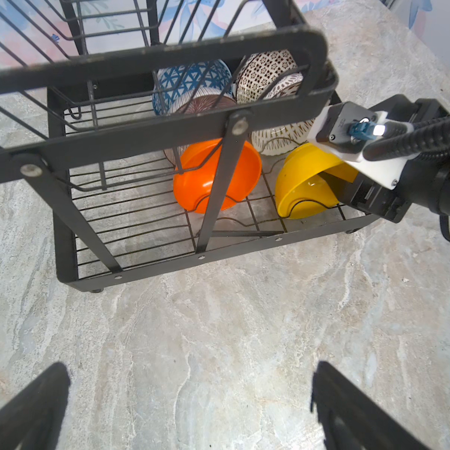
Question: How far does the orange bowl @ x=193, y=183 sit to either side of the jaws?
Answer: 0.3 inches right.

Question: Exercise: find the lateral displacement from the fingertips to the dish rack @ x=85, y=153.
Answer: 1.9 inches left.

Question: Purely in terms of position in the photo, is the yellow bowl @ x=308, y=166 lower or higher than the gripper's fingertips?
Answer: Higher.

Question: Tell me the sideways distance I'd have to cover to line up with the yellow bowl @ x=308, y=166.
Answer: 5.6 inches right.

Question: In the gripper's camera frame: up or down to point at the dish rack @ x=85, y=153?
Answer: Up.

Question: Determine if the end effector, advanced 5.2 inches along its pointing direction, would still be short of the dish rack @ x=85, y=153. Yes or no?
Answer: No.

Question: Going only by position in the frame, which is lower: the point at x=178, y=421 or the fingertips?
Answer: The point at x=178, y=421.

